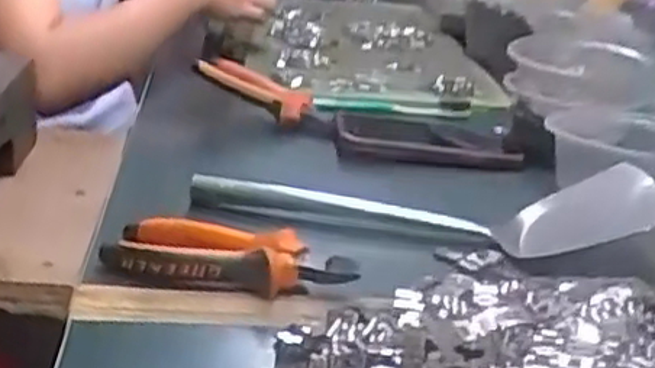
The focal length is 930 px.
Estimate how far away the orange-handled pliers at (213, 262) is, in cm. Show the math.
Edges: (100, 247), (360, 275)
Physical size parallel to the image plane: about 15.6 cm
Size in pixels = sqrt((360 - 100)^2 + (275 - 247)^2) = 262 px
Depth = focal length * physical size / size in pixels = 930 * 15.6 / 262 = 55.4 cm
